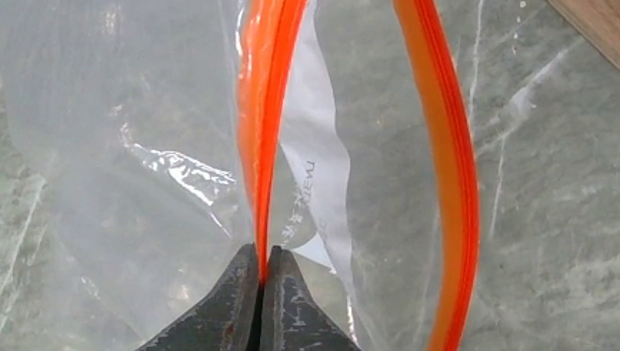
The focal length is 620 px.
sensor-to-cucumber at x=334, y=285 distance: No cucumber in view
